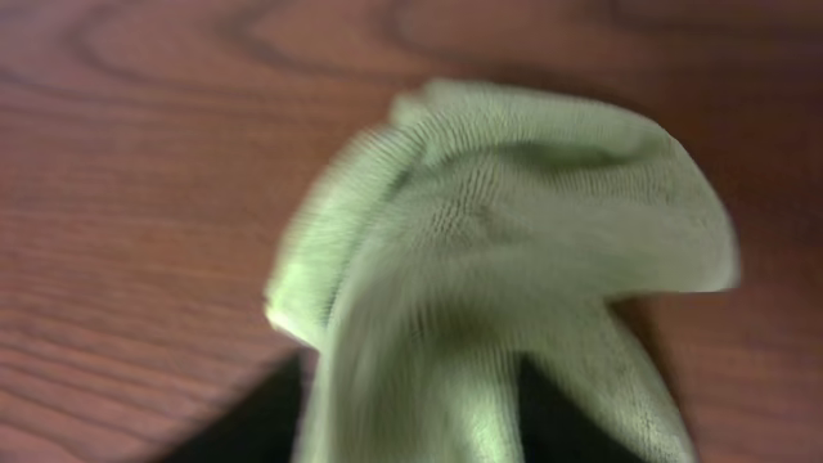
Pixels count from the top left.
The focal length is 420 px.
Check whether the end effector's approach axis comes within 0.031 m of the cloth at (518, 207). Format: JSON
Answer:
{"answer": false}
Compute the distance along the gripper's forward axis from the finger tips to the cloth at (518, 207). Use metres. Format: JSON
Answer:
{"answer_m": 0.099}
